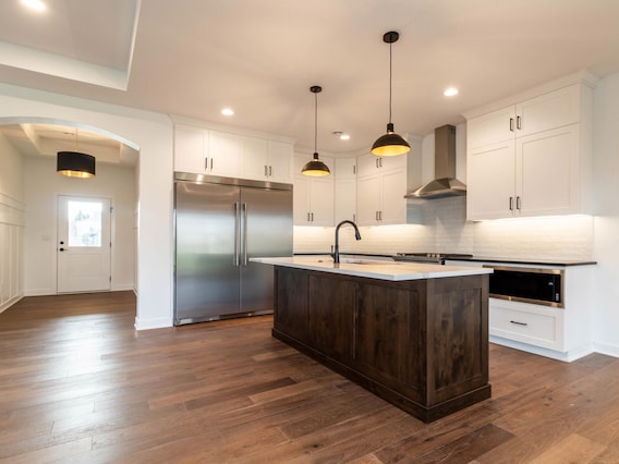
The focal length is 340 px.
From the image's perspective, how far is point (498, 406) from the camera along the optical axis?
2.32 m

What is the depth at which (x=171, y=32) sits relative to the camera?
8.90 feet

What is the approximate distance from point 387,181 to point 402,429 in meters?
4.18

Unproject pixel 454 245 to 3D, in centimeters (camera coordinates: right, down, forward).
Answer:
(210, 20, 496)

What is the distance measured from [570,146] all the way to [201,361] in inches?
164

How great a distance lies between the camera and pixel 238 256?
16.3ft

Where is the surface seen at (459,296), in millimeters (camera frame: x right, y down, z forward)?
(1007, 436, 2307)

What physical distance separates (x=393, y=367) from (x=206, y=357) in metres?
1.86

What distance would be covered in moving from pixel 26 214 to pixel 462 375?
8.30m

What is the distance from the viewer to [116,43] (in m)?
3.18

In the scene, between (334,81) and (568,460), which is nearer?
(568,460)

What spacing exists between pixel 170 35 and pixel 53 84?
1.78m

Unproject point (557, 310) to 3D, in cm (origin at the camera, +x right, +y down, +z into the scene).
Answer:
(232, 74, 322)

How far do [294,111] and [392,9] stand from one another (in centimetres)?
208

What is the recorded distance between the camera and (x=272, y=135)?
17.5 ft

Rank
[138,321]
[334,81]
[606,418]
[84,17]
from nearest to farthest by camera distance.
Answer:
[606,418]
[84,17]
[334,81]
[138,321]

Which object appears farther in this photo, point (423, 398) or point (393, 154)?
point (393, 154)

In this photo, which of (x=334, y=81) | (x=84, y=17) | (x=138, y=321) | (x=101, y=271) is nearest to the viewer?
(x=84, y=17)

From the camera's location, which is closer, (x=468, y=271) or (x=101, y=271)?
(x=468, y=271)

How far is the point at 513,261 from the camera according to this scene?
3535 millimetres

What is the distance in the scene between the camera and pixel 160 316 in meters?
4.48

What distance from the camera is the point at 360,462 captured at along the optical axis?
1.74m

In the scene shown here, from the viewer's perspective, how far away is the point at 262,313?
519 cm
